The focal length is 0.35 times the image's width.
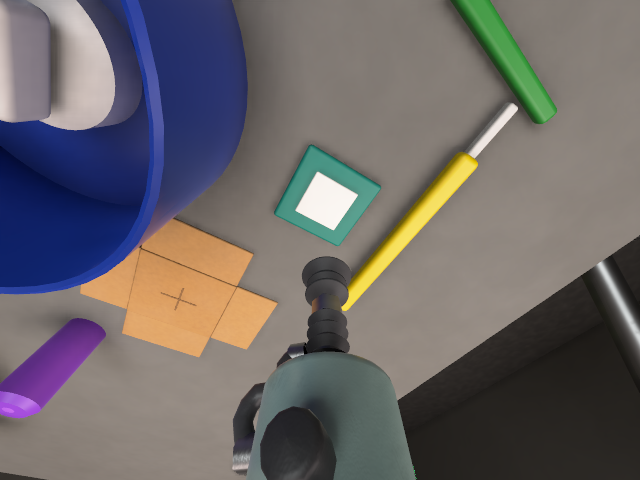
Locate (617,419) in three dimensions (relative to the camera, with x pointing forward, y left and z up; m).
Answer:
(1.185, -1.440, -0.869)

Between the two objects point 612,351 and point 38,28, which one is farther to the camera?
point 612,351

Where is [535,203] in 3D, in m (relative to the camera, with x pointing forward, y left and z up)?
(0.217, -0.191, 0.032)

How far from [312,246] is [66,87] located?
0.196 meters

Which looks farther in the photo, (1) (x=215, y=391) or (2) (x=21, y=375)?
(1) (x=215, y=391)

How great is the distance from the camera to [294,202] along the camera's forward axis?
212 mm

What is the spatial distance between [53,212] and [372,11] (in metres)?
0.266

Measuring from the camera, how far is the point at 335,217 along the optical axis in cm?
21.6

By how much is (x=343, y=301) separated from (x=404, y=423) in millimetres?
2539

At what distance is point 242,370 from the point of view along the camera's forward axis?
35.6cm

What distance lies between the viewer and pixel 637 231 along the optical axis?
23.0 cm

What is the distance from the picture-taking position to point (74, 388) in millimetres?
387

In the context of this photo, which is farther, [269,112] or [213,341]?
[213,341]

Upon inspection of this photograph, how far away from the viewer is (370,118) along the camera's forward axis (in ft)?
0.600

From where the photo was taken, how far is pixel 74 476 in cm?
60.0

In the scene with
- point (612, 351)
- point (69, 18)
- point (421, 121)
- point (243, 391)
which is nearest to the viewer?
point (69, 18)

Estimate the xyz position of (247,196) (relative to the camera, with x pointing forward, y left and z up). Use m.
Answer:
(0.216, 0.064, 0.038)

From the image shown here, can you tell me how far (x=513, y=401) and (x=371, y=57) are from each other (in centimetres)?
219.0

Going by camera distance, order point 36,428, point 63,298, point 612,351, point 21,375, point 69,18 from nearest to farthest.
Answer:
point 69,18 < point 21,375 < point 63,298 < point 36,428 < point 612,351

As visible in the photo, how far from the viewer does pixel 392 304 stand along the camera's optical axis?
0.929 feet

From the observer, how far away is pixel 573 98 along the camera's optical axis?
175 mm

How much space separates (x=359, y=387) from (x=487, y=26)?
0.206 meters

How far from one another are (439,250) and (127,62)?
0.283m
